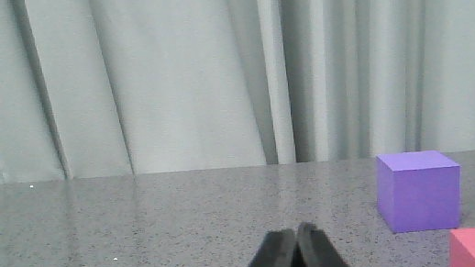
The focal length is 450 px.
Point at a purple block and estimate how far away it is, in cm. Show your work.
Location: (418, 183)
Opposite edges: (378, 192), (459, 189)
Apparent span = sqrt((459 - 378)^2 + (192 - 189)^2) = 81 px
Actual span: about 7.7 cm
Depth = focal length * actual span / apparent span = 450 * 7.7 / 81 = 42.8 cm
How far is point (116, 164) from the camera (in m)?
0.666
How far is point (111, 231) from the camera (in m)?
0.464
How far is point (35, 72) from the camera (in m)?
0.636
